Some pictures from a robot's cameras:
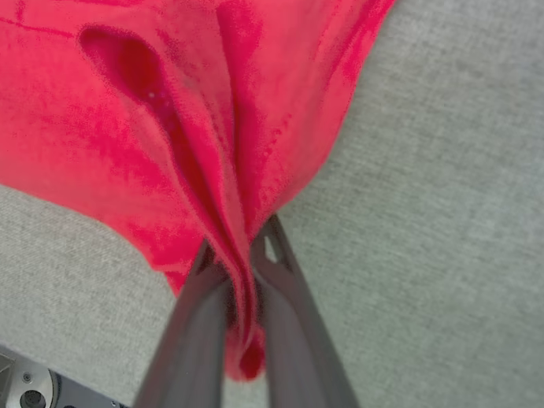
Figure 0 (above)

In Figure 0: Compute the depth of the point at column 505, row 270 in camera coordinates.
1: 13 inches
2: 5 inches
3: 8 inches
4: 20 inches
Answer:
2
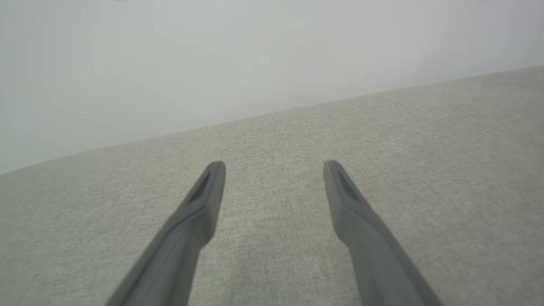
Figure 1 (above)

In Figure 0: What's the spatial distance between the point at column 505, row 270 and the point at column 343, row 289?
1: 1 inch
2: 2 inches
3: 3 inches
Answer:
2
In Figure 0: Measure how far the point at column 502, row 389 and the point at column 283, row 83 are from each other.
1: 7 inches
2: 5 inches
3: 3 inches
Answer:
2
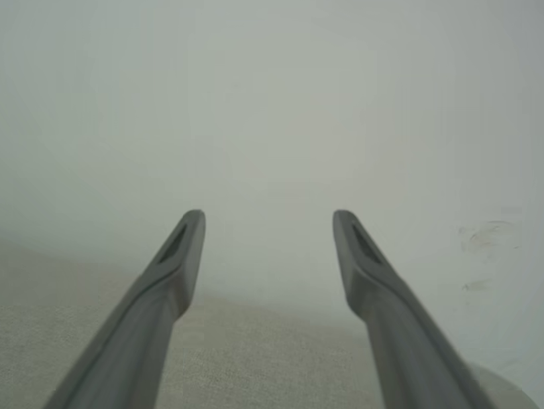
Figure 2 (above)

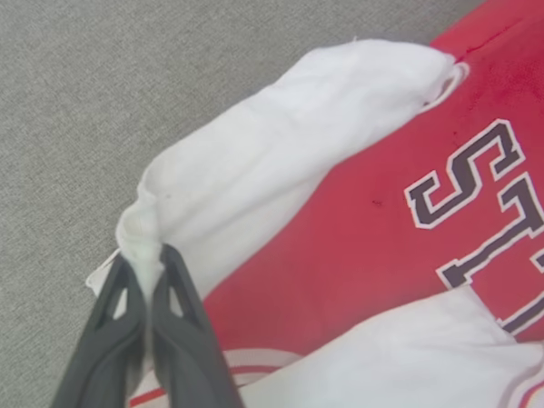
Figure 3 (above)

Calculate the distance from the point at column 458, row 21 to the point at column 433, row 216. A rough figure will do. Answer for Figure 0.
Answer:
2 inches.
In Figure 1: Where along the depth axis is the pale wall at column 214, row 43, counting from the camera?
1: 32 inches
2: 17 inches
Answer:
2
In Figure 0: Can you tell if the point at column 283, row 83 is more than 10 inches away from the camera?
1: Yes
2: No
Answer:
2
